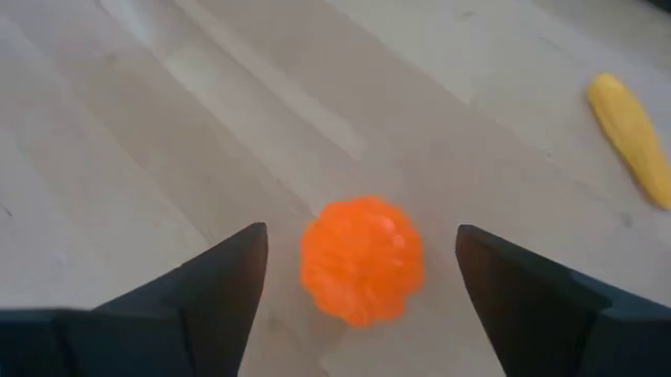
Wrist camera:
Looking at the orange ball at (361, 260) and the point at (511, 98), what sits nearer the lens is the orange ball at (361, 260).
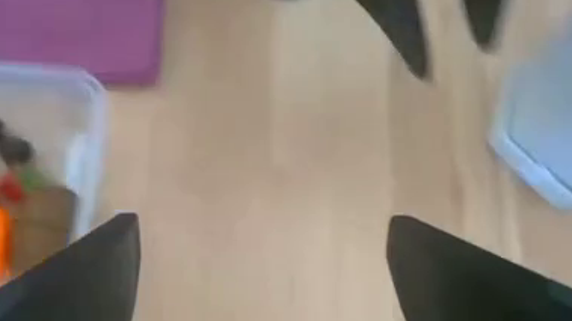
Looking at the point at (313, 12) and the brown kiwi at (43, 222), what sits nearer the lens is the brown kiwi at (43, 222).
